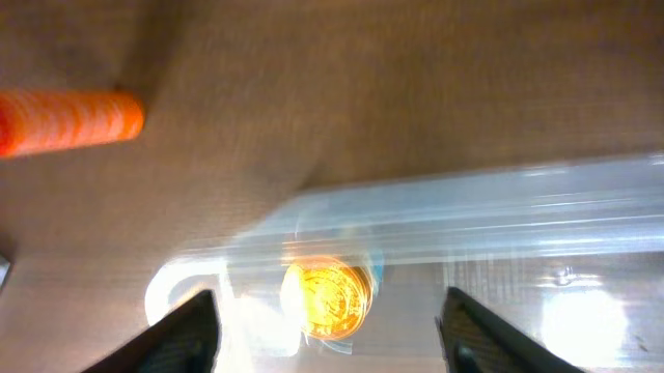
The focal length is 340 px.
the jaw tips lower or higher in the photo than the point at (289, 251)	Lower.
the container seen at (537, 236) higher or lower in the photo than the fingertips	Higher.
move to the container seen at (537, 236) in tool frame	Right 107 mm, down 27 mm, forward 73 mm.
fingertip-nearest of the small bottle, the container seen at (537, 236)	The container.
